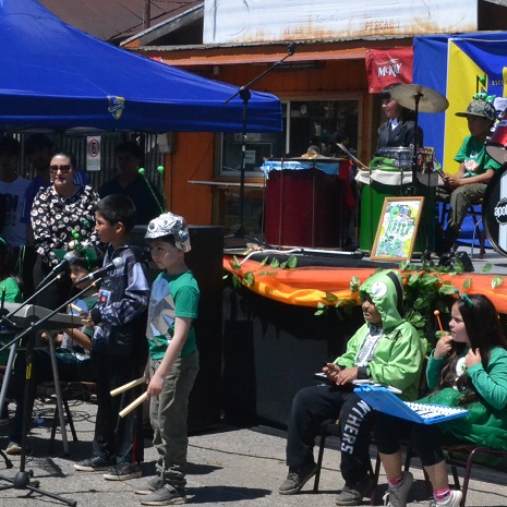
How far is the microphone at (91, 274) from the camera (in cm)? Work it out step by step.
Edges: (74, 283), (125, 262)
True size across the view: about 30.1 cm
Size in pixels = sqrt((125 - 74)^2 + (283 - 262)^2) = 55 px
Focal length: about 1280 px
Distance from the camera = focal length * true size / size in pixels = 1280 * 30.1 / 55 = 700.5 cm
